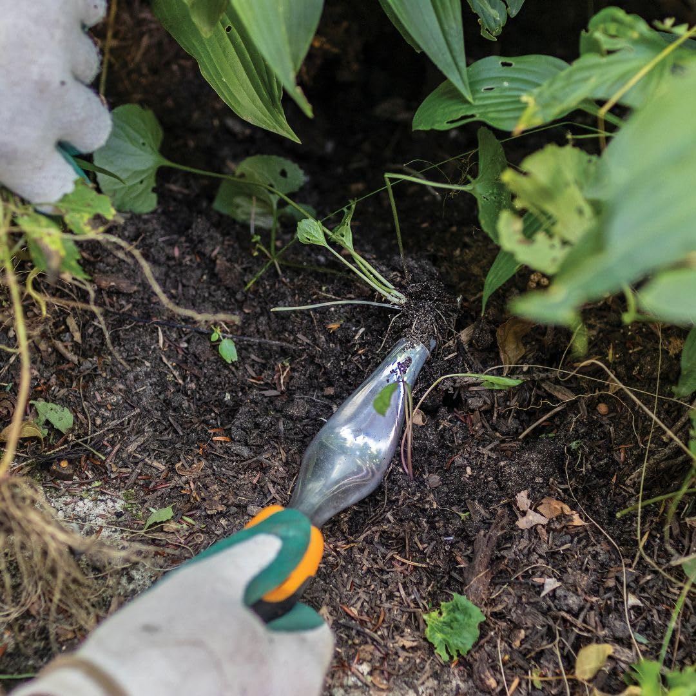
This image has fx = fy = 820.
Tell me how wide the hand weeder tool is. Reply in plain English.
The physical width of the hand weeder tool comes out to 5.2 cm.
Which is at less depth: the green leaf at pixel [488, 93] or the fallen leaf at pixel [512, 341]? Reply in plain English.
Of the fallen leaf at pixel [512, 341] and the green leaf at pixel [488, 93], the one nearer the lens is the green leaf.
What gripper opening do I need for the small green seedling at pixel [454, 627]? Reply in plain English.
A gripper closing on the small green seedling at pixel [454, 627] needs an opening of about 3.8 cm.
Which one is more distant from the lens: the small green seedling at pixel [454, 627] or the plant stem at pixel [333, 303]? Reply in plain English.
Between the small green seedling at pixel [454, 627] and the plant stem at pixel [333, 303], the object deeper in the scene is the plant stem.
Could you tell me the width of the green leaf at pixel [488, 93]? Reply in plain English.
To grasp the green leaf at pixel [488, 93], the gripper must open about 4.5 cm.
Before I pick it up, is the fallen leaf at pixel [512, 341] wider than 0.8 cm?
Yes
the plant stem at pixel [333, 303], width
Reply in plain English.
The physical width of the plant stem at pixel [333, 303] comes out to 0.3 cm.
